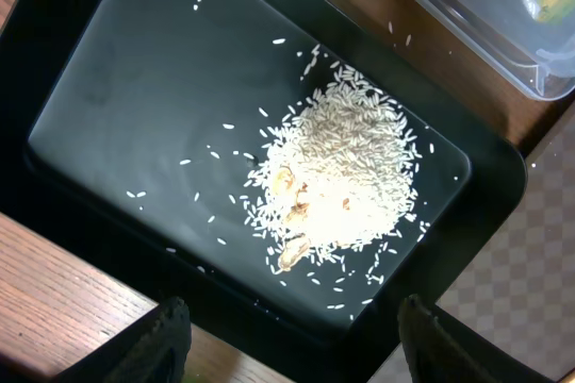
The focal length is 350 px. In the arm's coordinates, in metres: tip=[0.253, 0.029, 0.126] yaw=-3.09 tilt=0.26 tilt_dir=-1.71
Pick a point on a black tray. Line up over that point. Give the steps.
Black tray: pixel (32, 176)
Going straight down, the gripper lands at: (280, 204)
Error right in the picture ~ -0.157 m
Error up in the picture ~ 0.017 m
Picture right, in the arm's axes = (cos(yaw), sin(yaw)) = (cos(-3.09), sin(-3.09)) = (-0.999, -0.052)
Picture up, in the arm's axes = (-sin(yaw), cos(yaw)) = (0.052, -0.999)
Move = error right * picture right + error up * picture up = -0.157 * (-0.999, -0.052) + 0.017 * (0.052, -0.999) = (0.158, -0.009) m
New position = tip + move = (0.253, 0.029) + (0.158, -0.009) = (0.411, 0.020) m
Distance to move = sqrt(0.158**2 + (-0.009)**2) = 0.158 m
Lined up before moving (within 0.02 m)? 0.158 >= 0.02, so no
